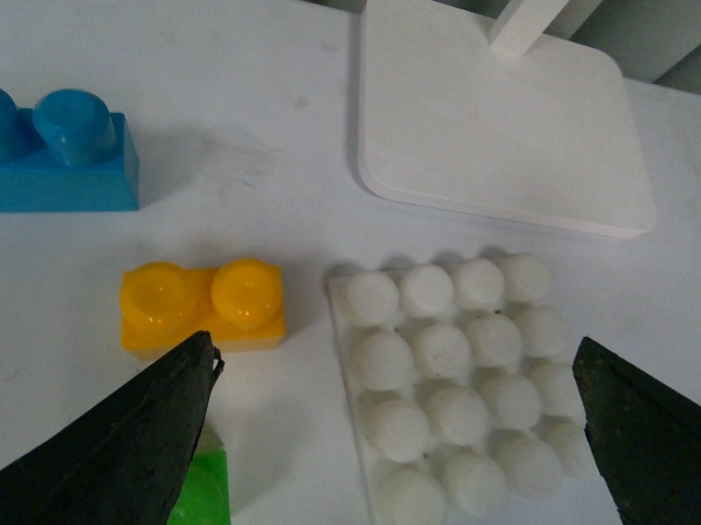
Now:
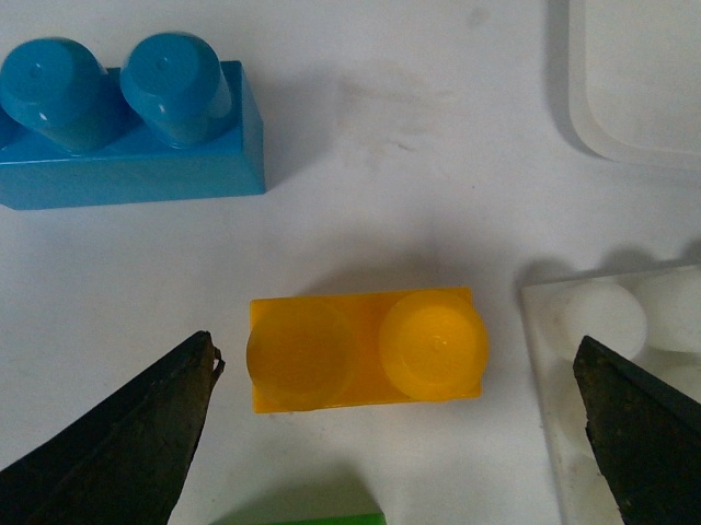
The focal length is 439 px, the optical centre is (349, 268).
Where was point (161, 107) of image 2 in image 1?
[62, 136]
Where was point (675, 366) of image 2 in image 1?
[424, 328]
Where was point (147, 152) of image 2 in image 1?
[47, 168]
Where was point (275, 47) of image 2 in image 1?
[150, 108]
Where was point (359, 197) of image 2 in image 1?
[212, 216]
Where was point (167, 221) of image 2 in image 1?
[53, 227]
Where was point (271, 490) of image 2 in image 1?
hidden
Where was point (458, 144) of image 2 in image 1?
[285, 184]
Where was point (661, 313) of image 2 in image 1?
[408, 290]
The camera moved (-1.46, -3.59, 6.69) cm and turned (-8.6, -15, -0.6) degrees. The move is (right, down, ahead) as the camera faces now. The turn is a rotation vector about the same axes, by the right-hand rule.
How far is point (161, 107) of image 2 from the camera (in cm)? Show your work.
In image 1: (62, 136)
Lens distortion: small
Without the rotation = (62, 136) rotated by (8.6, 15, 0.6) degrees = (196, 79)
Shift in x = 196 - 161 = 35 px
Pixels from centre = 196 - 349 = -153 px
Depth = (focal length * move right - pixels from centre * move ahead) / shift = (439 * (-1.46) - (-153) * 6.69) / 35 = (-640.94 - (-1023.57)) / 35 = 382.63 / 35 = 10.9 cm
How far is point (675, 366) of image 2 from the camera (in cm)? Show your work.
In image 1: (424, 328)
Lens distortion: small
Without the rotation = (424, 328) rotated by (8.6, 15, 0.6) degrees = (549, 265)
Shift in x = 549 - 675 = -126 px
Pixels from centre = 549 - 349 = 200 px
Depth = (focal length * move right - pixels from centre * move ahead) / shift = (439 * (-1.46) - 200 * 6.69) / (-126) = (-640.94 - 1338) / (-126) = -1978.94 / (-126) = 15.7 cm
